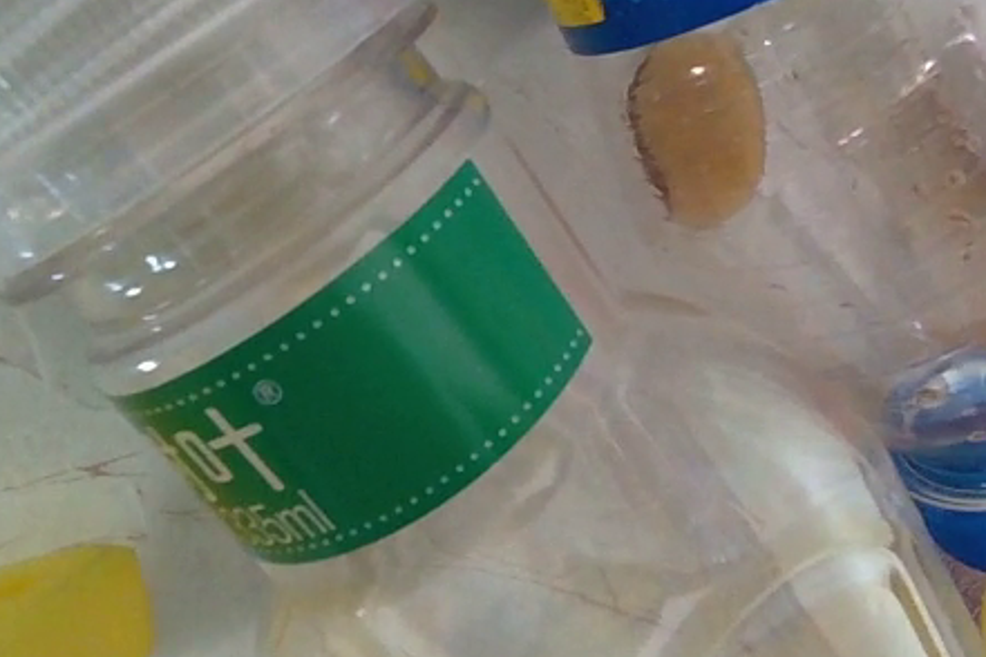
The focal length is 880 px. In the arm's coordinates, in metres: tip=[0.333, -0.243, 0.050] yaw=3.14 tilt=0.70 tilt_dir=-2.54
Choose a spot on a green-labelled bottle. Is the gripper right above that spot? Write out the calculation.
Green-labelled bottle: pixel (370, 369)
Spot straight below the gripper: (440, 511)
Offset right in the image ≈ -0.028 m
Offset up in the image ≈ 0.030 m
Image right, in the arm's axes = (cos(yaw), sin(yaw)) = (cos(3.14), sin(3.14)) = (-1.000, 0.002)
Image up, in the arm's axes = (-sin(yaw), cos(yaw)) = (-0.002, -1.000)
Move = offset right × image right + offset up × image up = -0.028 × (-1.000, 0.002) + 0.030 × (-0.002, -1.000) = (0.028, -0.030) m
Target = tip + move = (0.333, -0.243) + (0.028, -0.030) = (0.361, -0.273) m
Distance to move = √(0.028² + (-0.030)²) = 0.041 m
Lined up (within 0.02 m)? 0.041 ≥ 0.02, so no
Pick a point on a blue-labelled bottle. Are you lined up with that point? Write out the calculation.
Blue-labelled bottle: pixel (861, 56)
Spot straight below the gripper: (440, 511)
Offset right in the image ≈ 0.018 m
Offset up in the image ≈ 0.054 m
Image right, in the arm's axes = (cos(yaw), sin(yaw)) = (cos(3.14), sin(3.14)) = (-1.000, 0.002)
Image up, in the arm's axes = (-sin(yaw), cos(yaw)) = (-0.002, -1.000)
Move = offset right × image right + offset up × image up = 0.018 × (-1.000, 0.002) + 0.054 × (-0.002, -1.000) = (-0.018, -0.054) m
Target = tip + move = (0.333, -0.243) + (-0.018, -0.054) = (0.315, -0.297) m
Distance to move = √((-0.018)² + (-0.054)²) = 0.057 m
Lined up (within 0.02 m)? 0.057 ≥ 0.02, so no
